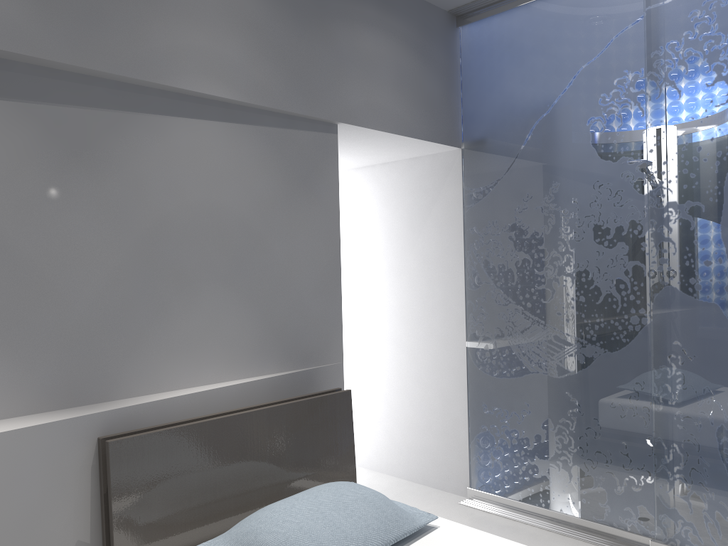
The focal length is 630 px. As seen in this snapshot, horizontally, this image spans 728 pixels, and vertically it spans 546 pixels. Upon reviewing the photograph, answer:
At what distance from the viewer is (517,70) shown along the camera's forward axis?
10.8 feet

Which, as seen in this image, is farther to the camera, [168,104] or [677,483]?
[677,483]

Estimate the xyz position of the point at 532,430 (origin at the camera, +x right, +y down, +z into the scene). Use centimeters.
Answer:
(88, 82, 328)

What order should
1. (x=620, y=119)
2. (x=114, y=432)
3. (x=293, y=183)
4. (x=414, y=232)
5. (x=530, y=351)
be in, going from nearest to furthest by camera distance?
1. (x=114, y=432)
2. (x=293, y=183)
3. (x=620, y=119)
4. (x=530, y=351)
5. (x=414, y=232)

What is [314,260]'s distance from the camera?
9.19 ft

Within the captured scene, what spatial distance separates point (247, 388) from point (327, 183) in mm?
988

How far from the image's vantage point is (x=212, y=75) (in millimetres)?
2383

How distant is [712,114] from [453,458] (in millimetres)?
2243

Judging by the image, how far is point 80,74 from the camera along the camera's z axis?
209cm

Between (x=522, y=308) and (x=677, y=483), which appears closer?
(x=677, y=483)

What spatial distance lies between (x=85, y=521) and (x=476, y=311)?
7.32ft

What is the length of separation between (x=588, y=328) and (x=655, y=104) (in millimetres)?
1069

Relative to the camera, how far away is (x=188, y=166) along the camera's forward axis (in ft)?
7.75

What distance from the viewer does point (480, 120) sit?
11.4ft

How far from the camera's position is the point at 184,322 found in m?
2.34

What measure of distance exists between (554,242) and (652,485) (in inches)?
47.7

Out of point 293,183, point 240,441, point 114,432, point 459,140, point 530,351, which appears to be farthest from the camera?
point 459,140

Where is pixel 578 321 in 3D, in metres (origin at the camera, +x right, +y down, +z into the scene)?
(1.05, 0.24, 3.09)

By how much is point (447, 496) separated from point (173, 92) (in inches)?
104

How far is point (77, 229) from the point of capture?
2074 millimetres

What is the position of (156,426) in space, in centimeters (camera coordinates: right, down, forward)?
(-69, 51, 210)

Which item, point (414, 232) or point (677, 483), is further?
point (414, 232)

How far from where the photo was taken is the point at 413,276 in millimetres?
3865
